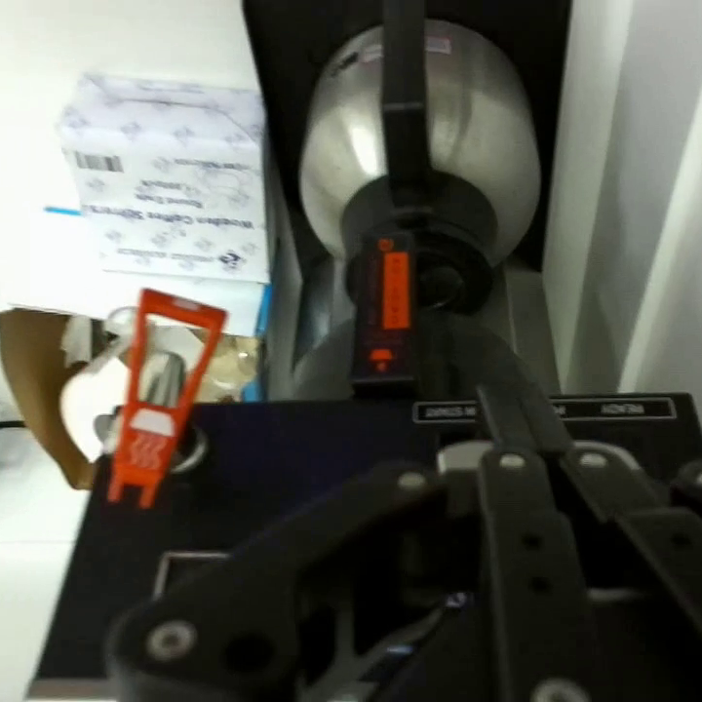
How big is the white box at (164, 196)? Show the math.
Physical span ≈ 15.6 cm
Endpoints: (158, 273), (174, 82)
Span in pixels = √((174 − 158)² + (273 − 82)²) = 192 px
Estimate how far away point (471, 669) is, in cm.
8.3
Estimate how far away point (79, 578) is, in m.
0.230
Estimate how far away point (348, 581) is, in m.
0.104
